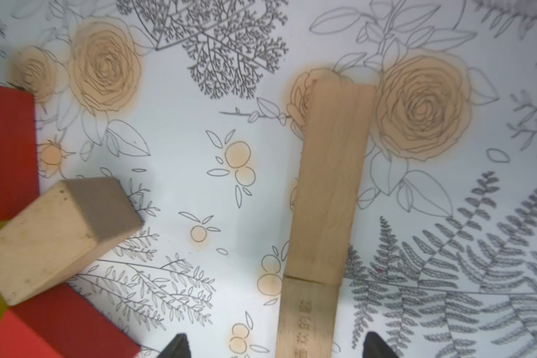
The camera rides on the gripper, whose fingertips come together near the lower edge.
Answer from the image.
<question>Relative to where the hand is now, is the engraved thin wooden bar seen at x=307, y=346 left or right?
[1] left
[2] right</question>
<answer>[2] right</answer>
